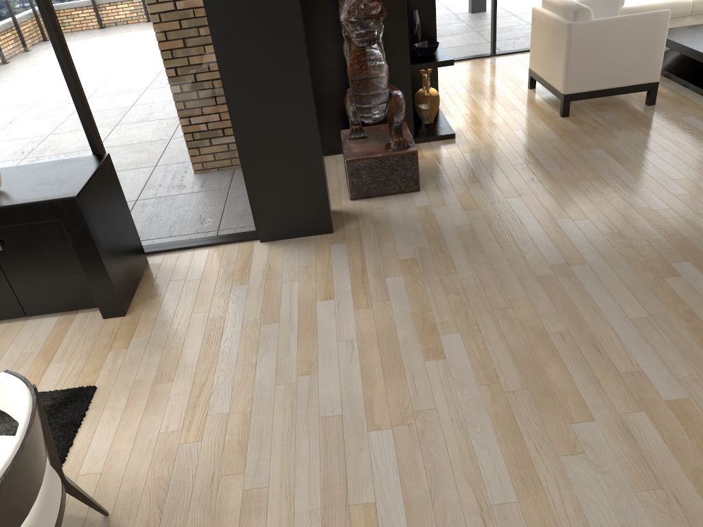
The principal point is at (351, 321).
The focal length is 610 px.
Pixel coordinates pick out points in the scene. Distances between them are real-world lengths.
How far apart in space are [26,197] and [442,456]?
2.43 m

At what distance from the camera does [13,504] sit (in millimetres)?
1672

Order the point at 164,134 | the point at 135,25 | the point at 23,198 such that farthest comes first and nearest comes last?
the point at 164,134 → the point at 135,25 → the point at 23,198

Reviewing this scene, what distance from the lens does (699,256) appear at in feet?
10.7

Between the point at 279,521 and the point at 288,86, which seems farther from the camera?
the point at 288,86

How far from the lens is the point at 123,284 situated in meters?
3.48

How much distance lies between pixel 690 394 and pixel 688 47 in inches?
167

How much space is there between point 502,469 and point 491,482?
0.07 meters

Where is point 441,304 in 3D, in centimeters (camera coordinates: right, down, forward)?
(47, -9, 318)

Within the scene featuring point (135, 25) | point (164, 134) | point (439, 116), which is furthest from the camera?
point (439, 116)

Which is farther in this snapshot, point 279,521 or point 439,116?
point 439,116

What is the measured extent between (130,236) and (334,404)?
1858mm

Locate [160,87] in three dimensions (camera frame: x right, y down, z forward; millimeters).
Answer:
(-1100, -1352, 3498)

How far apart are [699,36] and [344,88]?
3418 mm

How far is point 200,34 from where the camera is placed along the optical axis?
3.35 metres

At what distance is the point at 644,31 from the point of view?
4.88 m

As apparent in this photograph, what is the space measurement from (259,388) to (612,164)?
312cm

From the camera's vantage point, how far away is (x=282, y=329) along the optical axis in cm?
317

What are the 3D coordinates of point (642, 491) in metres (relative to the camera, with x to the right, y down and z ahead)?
(1.02, 0.59, 2.12)

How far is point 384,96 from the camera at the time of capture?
4.08m

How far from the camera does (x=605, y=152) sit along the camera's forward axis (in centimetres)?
453

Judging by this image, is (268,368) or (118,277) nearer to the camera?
(268,368)

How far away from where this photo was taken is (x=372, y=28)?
3831 mm
